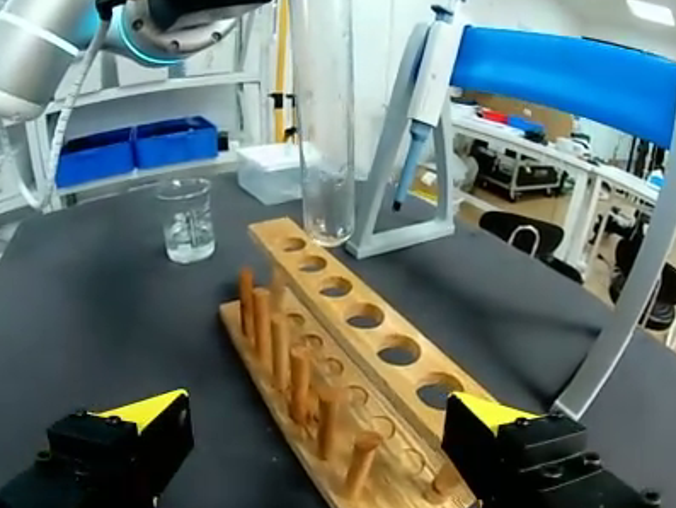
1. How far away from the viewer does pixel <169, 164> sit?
approximately 156.6 centimetres
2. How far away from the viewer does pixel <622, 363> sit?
approximately 26.0 centimetres
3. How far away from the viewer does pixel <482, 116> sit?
approximately 202.7 centimetres
